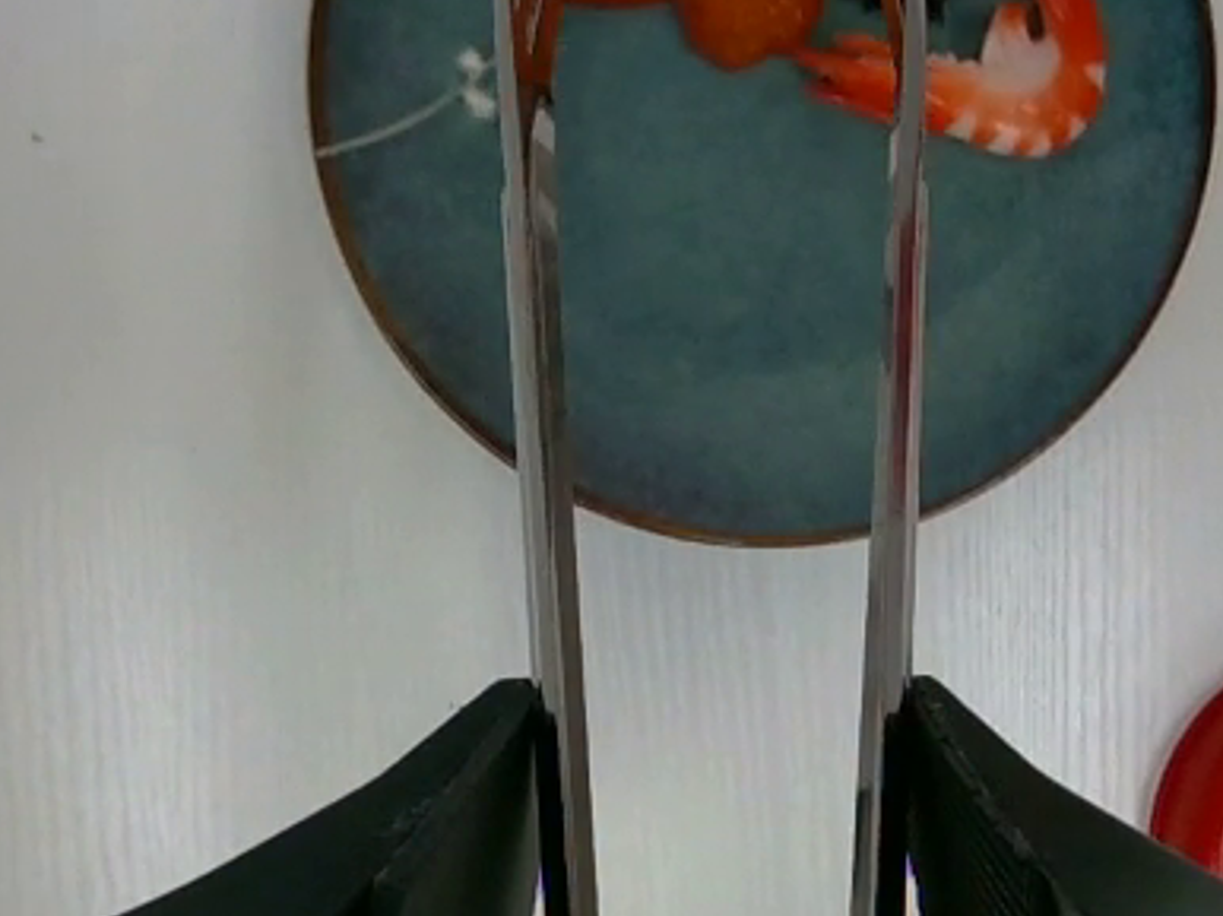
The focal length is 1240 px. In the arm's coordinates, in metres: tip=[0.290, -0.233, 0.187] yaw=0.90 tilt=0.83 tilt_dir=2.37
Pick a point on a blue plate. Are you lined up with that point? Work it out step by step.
Blue plate: at (723, 198)
Going straight down, the gripper lands at: (652, 596)
Offset right in the image ≈ 0.019 m
Offset up in the image ≈ 0.099 m
Image right, in the arm's axes = (cos(yaw), sin(yaw)) = (cos(0.90), sin(0.90)) = (0.622, 0.783)
Image up, in the arm's axes = (-sin(yaw), cos(yaw)) = (-0.783, 0.622)
Move = offset right × image right + offset up × image up = 0.019 × (0.622, 0.783) + 0.099 × (-0.783, 0.622) = (-0.066, 0.076) m
Target = tip + move = (0.290, -0.233) + (-0.066, 0.076) = (0.224, -0.157) m
Distance to move = √((-0.066)² + 0.076²) = 0.101 m
Lined up (within 0.02 m)? 0.101 ≥ 0.02, so no
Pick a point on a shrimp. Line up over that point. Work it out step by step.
Shrimp: at (1024, 103)
Going straight down, the gripper lands at: (652, 596)
Offset right in the image ≈ 0.088 m
Offset up in the image ≈ 0.119 m
Image right, in the arm's axes = (cos(yaw), sin(yaw)) = (cos(0.90), sin(0.90)) = (0.622, 0.783)
Image up, in the arm's axes = (-sin(yaw), cos(yaw)) = (-0.783, 0.622)
Move = offset right × image right + offset up × image up = 0.088 × (0.622, 0.783) + 0.119 × (-0.783, 0.622) = (-0.038, 0.143) m
Target = tip + move = (0.290, -0.233) + (-0.038, 0.143) = (0.252, -0.090) m
Distance to move = √((-0.038)² + 0.143²) = 0.148 m
Already lined up (within 0.02 m)? 0.148 ≥ 0.02, so no
